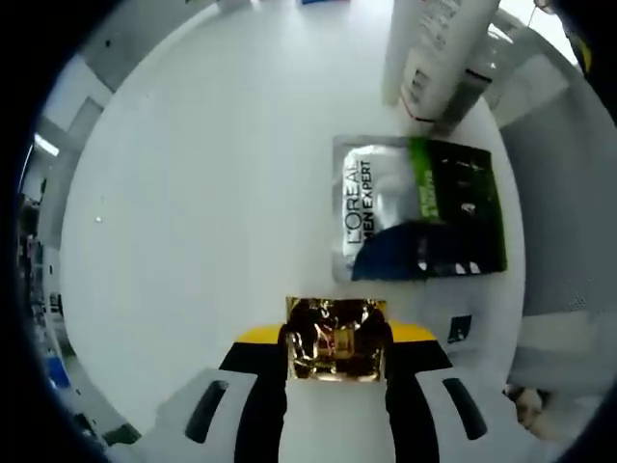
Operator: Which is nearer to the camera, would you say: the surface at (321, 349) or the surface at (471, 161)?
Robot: surface at (321, 349)
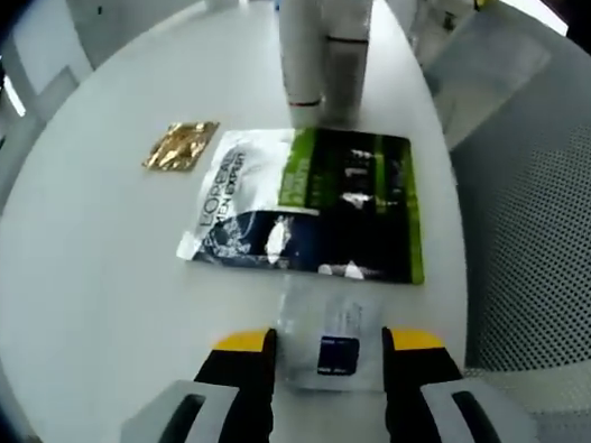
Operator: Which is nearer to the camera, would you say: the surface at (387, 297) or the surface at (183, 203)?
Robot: surface at (387, 297)
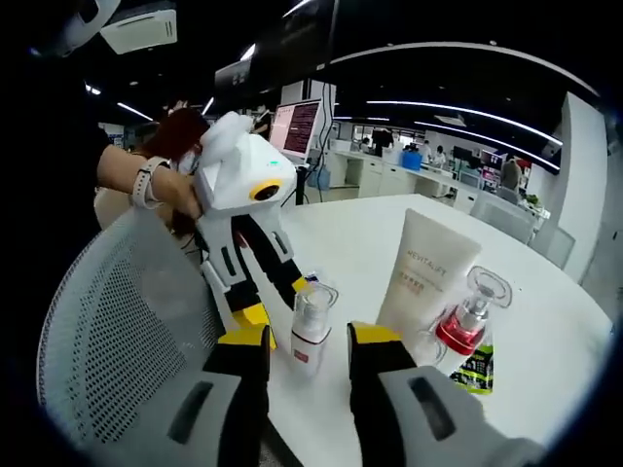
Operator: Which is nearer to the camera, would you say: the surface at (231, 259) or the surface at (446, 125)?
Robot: surface at (231, 259)
